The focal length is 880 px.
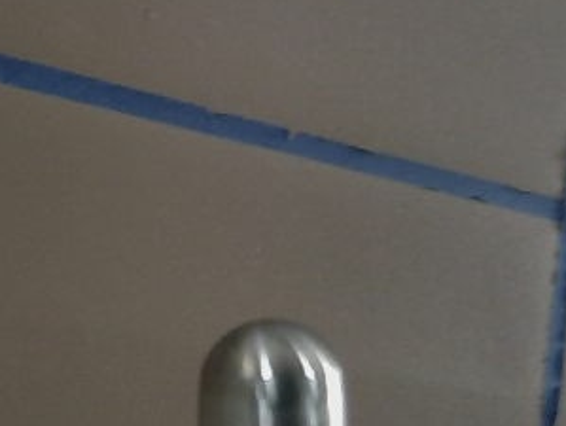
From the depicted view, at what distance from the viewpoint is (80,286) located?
29.3 cm

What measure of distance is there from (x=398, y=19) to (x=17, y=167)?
160 millimetres

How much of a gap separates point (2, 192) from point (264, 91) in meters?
0.102

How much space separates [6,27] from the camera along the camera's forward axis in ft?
0.941

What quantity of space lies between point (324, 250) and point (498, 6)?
13.0 cm

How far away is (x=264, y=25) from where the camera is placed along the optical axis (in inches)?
12.87

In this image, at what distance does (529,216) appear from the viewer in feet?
1.230

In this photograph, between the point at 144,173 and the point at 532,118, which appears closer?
the point at 144,173

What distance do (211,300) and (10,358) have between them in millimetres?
72

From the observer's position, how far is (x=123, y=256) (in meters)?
0.300

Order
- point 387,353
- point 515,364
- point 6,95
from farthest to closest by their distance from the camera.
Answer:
1. point 515,364
2. point 387,353
3. point 6,95

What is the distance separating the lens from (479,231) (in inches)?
14.32

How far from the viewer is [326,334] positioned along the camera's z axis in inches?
13.07

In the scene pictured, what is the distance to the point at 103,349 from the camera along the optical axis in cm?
29.6

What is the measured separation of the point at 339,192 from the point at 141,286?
0.281 ft

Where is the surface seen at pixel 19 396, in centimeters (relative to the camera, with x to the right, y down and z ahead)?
(-8.6, 6.0, 28.3)

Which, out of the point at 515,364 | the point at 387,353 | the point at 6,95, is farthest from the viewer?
the point at 515,364

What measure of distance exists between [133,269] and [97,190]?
1.19 inches

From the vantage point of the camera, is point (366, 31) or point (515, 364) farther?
point (515, 364)

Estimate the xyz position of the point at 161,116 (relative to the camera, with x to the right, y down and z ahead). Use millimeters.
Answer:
(-43, -34, 309)

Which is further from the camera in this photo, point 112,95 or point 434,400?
point 434,400

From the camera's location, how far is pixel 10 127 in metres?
0.286

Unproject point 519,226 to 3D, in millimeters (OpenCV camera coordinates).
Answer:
(97, 6, 373)
